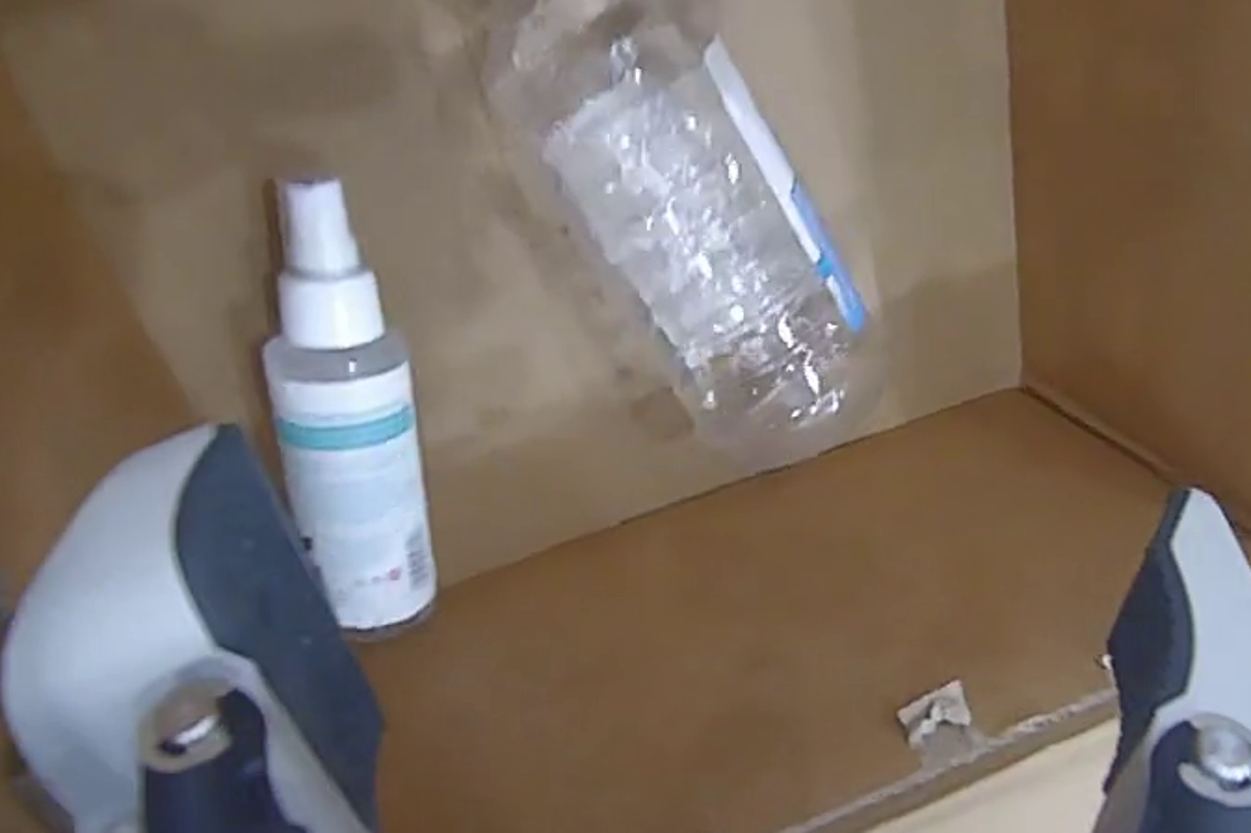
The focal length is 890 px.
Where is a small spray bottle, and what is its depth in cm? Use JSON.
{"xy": [348, 391], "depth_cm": 24.8}
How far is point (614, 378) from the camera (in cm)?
31.3
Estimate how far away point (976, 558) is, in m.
0.278
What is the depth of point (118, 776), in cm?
8.5
